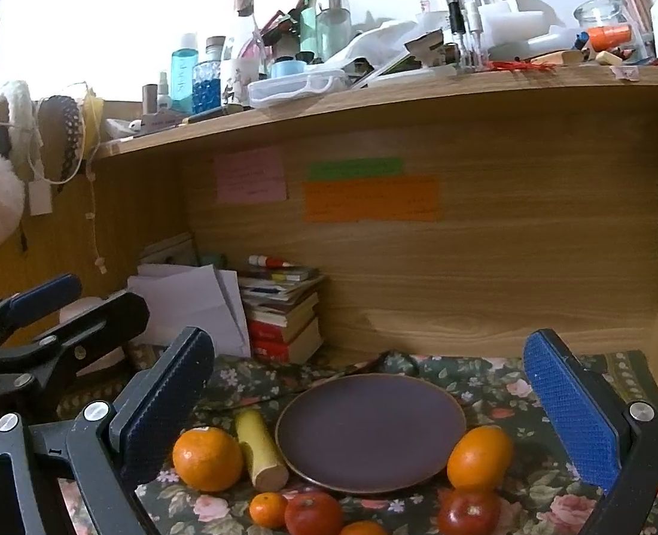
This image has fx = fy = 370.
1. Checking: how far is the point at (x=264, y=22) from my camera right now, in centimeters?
Depth: 50.5 centimeters.
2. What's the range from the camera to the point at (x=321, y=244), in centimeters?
56.1 centimeters from the camera.
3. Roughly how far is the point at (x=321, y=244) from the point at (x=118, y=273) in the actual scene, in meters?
Estimated: 0.333 meters.
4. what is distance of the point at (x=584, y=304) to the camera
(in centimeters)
Maybe 40.9 centimeters.
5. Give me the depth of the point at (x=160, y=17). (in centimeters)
Approximately 60.1 centimeters.
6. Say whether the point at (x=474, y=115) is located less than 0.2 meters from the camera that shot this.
nope
